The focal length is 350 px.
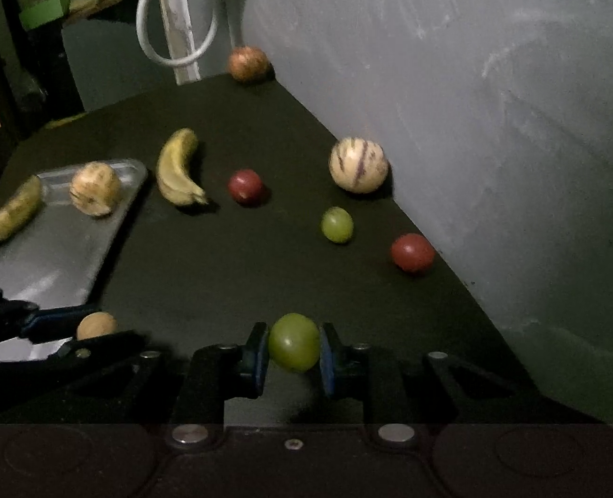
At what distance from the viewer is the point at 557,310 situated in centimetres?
17.2

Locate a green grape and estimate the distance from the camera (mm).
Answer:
(293,342), 138 mm

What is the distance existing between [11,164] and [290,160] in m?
0.471

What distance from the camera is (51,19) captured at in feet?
3.835

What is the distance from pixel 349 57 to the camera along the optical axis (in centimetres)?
30.5

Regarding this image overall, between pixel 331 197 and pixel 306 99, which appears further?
pixel 306 99

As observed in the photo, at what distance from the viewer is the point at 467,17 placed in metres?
0.162

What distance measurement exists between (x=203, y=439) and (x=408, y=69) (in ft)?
0.879

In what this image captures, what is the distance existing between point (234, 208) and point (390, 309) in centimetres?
16.5

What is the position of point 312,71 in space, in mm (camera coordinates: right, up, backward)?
(8, 218, -394)

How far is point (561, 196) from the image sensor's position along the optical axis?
0.499 ft

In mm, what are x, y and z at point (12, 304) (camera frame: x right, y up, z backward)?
(-155, -30, -136)

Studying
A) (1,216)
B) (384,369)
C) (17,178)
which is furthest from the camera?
(17,178)

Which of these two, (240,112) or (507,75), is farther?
(240,112)

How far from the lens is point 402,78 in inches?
9.74

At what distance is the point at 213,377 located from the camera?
0.260ft

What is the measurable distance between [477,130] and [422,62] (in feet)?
0.224

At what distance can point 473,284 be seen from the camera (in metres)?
0.248

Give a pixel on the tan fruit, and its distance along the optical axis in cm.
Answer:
(96,326), 16.1 cm
